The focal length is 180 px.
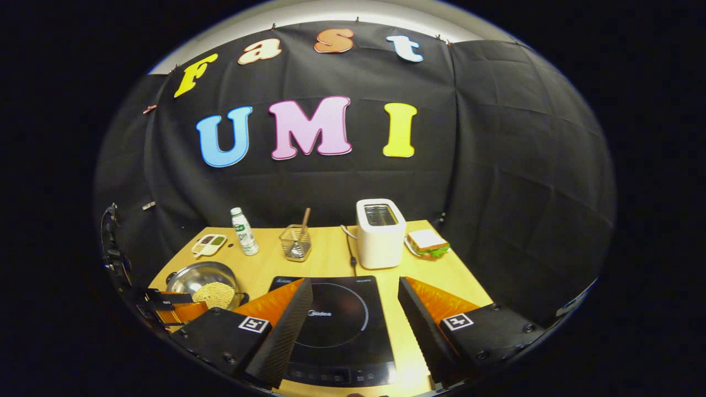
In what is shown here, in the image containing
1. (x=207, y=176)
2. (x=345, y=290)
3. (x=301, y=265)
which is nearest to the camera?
(x=345, y=290)

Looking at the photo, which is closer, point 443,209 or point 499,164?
point 499,164

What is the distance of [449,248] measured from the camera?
0.536 metres

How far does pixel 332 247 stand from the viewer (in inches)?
25.01

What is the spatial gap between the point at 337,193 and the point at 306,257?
400 mm

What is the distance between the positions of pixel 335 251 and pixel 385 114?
0.719 m

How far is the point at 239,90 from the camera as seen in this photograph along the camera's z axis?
1.808 feet

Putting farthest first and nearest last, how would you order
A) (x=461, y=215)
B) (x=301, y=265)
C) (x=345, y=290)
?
(x=461, y=215) → (x=301, y=265) → (x=345, y=290)

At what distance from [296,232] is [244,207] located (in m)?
0.427

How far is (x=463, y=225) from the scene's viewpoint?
88.4 centimetres

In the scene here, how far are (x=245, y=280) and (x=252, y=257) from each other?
0.139 metres

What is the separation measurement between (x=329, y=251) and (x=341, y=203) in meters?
0.330

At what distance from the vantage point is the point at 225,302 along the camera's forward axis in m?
0.313

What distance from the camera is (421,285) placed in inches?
4.63

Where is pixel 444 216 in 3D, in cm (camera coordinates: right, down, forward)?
(57.1, 9.7, 101.4)

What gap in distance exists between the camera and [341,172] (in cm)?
81.8

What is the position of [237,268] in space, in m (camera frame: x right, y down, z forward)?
(-0.405, 0.259, 0.481)

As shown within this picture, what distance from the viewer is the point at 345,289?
0.379 meters

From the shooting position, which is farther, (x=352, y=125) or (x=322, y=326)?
(x=352, y=125)

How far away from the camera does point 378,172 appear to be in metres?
0.845

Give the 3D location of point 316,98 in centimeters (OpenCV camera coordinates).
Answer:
(-16.8, -53.7, 65.8)

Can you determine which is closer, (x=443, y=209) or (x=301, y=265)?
(x=301, y=265)

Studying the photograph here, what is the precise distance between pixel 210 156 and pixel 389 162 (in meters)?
0.924
